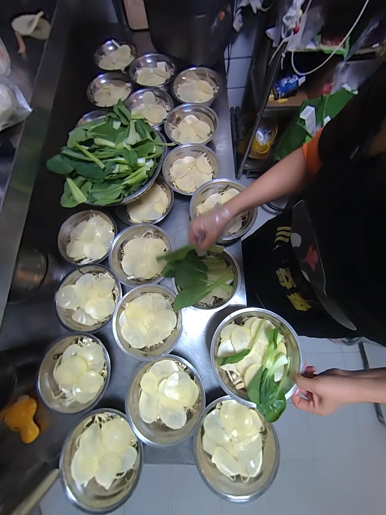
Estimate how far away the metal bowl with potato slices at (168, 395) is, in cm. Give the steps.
Edges: (166, 355), (166, 446)
Physical size ≈ 23.1 cm
Size in the image = 446 − 355 = 91 px
Focal length ≈ 170 px
Depth = focal length × physical size / size in the image = 170 × 23.1 / 91 = 43.2 cm
